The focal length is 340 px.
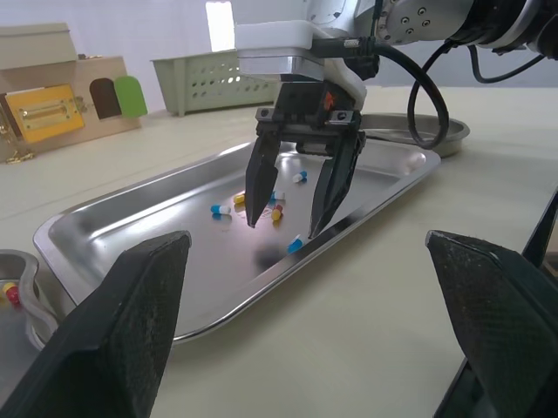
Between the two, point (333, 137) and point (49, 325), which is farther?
point (333, 137)

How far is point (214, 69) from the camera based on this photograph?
66.9 cm

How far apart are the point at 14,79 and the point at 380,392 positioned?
62.6 cm

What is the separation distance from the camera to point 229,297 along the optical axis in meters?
0.164

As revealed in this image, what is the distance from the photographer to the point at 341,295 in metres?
0.192

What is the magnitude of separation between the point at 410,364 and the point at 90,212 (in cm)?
26.3

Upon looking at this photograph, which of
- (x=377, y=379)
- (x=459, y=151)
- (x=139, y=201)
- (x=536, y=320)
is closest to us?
(x=536, y=320)

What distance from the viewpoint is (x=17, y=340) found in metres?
0.184

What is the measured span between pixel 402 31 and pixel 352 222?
0.153 meters

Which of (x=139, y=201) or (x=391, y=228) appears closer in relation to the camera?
(x=391, y=228)

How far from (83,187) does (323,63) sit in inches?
13.15

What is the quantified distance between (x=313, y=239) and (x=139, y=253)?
133mm

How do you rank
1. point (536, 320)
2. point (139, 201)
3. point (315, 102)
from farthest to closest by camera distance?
1. point (139, 201)
2. point (315, 102)
3. point (536, 320)

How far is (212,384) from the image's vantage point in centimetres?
14.8

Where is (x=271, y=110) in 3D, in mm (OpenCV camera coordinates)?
(-7, -70, 242)

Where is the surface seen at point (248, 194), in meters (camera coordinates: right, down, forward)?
(-0.024, -0.010, 0.245)

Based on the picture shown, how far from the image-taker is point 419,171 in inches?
10.67

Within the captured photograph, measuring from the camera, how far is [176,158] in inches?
17.98

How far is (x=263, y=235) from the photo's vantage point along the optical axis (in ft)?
0.838

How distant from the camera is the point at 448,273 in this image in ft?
0.299

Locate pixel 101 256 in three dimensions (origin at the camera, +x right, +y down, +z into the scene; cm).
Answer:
(-13.5, 3.5, 25.4)

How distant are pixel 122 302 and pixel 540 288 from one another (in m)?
0.079

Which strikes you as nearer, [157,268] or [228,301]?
[157,268]
